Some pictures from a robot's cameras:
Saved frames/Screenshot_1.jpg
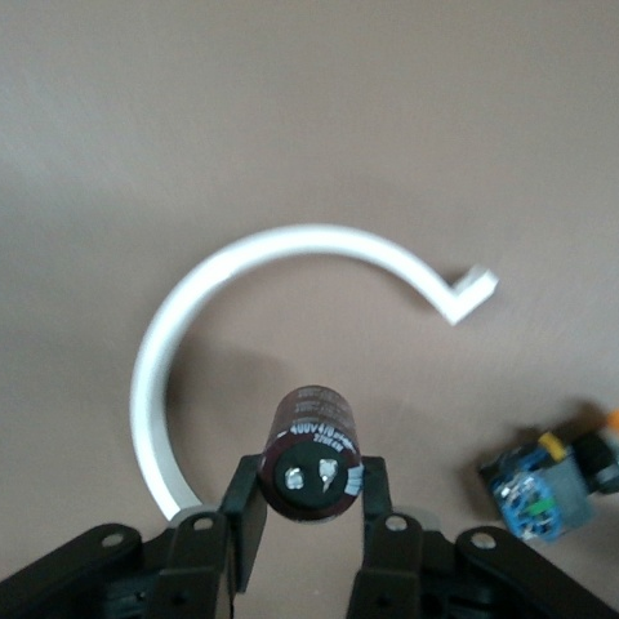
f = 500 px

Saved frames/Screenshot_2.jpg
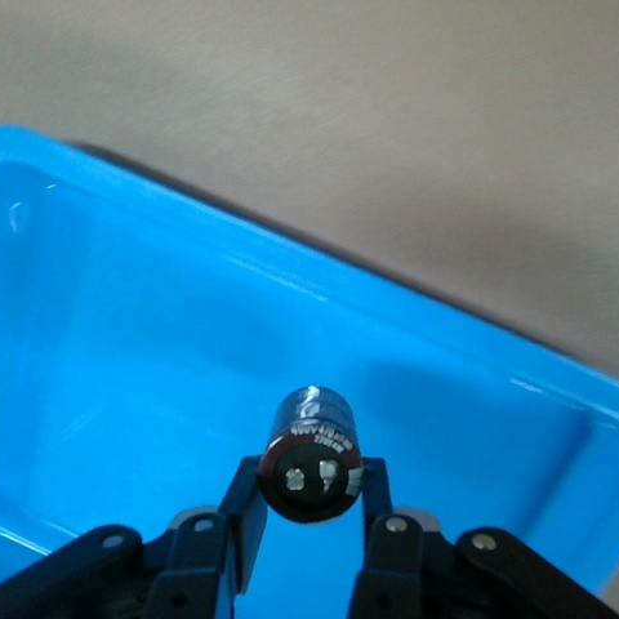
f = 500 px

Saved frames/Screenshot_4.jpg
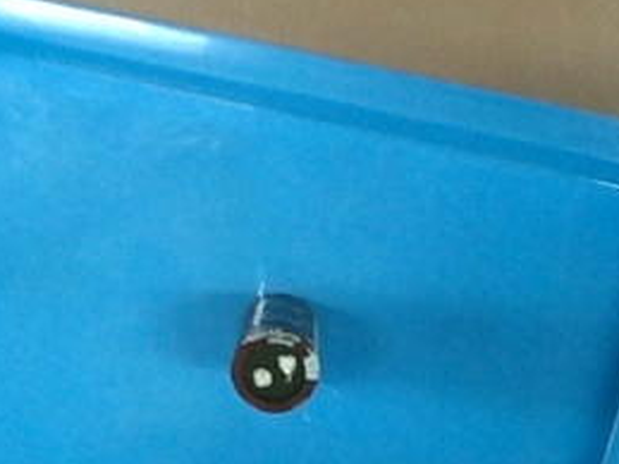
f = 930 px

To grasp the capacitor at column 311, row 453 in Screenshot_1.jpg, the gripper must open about 1.1 inches.
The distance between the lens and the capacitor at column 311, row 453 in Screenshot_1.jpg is 5.7 inches.
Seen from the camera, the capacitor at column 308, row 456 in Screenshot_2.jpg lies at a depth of 5.7 inches.
